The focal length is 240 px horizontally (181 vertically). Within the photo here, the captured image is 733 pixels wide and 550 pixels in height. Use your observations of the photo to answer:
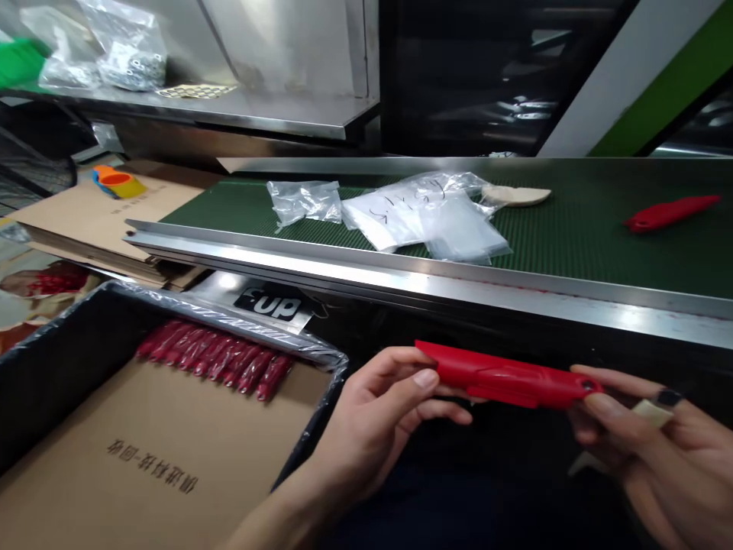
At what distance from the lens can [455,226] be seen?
13.93 inches

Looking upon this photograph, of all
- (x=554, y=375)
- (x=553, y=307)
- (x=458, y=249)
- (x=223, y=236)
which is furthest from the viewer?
(x=223, y=236)

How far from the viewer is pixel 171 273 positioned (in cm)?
66.9

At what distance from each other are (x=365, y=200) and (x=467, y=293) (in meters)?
0.283

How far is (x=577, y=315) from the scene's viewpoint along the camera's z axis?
0.792 ft

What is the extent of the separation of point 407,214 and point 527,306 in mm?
243

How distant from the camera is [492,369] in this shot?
164 mm

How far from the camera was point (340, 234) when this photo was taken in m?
0.403

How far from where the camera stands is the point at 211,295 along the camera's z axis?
667 millimetres

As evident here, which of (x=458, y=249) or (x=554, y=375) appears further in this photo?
(x=458, y=249)

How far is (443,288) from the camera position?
11.58 inches

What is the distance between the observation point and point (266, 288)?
2.099 ft

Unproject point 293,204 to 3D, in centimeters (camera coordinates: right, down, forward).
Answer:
(-11.0, -14.3, 37.8)

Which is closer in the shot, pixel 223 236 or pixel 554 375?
pixel 554 375

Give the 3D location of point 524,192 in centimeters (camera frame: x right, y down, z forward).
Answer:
(24.1, -16.7, 36.0)

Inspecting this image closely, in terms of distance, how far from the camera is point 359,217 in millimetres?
406

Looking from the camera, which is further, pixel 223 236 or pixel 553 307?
pixel 223 236

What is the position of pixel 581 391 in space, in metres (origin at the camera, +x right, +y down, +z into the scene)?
(0.143, 0.103, 0.154)

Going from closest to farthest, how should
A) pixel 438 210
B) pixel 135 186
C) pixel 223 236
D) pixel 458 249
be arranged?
pixel 458 249 → pixel 438 210 → pixel 223 236 → pixel 135 186

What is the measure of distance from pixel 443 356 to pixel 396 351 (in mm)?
37

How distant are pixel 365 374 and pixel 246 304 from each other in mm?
524

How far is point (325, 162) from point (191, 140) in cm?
49.0

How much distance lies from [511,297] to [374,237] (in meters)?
0.214
